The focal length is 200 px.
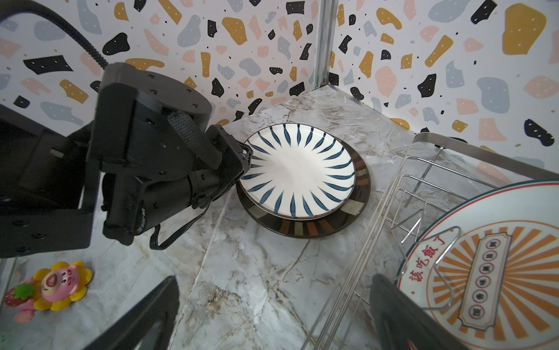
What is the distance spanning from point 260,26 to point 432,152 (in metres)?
0.455

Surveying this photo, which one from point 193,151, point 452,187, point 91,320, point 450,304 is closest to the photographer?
point 193,151

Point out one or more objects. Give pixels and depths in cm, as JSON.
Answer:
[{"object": "pink toy", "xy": [51, 284], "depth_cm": 23.7}, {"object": "dish rack", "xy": [424, 169], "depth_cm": 35.7}, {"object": "dark plate", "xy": [305, 227], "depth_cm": 27.1}, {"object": "orange sunburst plate", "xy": [495, 273], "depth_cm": 16.3}]

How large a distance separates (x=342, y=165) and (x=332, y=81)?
37.9 cm

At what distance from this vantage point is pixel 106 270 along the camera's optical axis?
27.5cm

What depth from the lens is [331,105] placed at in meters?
0.510

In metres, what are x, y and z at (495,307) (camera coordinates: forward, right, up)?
(0.147, 0.166, -0.094)

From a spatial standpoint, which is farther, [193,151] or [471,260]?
[471,260]

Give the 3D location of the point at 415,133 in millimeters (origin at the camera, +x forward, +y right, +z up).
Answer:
(449, 322, 87)

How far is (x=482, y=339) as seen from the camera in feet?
0.461

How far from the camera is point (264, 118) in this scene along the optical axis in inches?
19.38

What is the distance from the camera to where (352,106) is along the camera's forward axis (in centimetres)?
49.9

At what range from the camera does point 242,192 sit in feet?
1.012

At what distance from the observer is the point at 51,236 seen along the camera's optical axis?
5.04 inches

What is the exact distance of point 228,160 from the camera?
240mm

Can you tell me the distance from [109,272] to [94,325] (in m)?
0.058

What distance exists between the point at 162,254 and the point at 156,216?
0.485 ft

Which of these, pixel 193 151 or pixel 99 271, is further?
pixel 99 271
